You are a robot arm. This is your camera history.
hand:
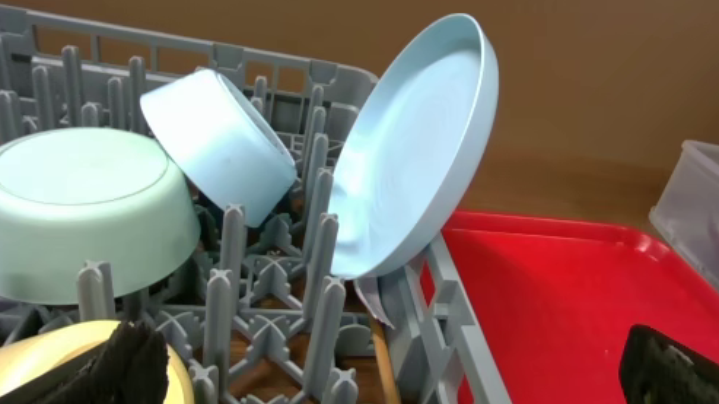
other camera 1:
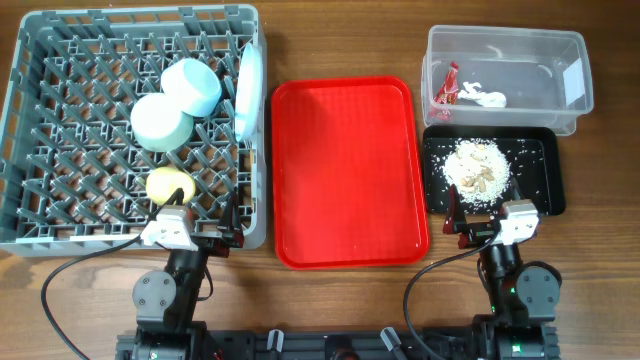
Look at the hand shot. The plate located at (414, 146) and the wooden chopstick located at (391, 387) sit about 156 mm from each other.
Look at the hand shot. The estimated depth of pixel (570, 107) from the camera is 640 mm.
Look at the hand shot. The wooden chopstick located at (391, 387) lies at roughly 265 mm from the camera.
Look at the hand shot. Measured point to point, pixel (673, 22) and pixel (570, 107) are 165 mm apart.
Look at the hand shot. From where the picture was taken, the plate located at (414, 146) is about 328 mm away.
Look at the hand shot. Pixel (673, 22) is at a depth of 579 mm.
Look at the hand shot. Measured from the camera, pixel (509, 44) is 585 mm away.
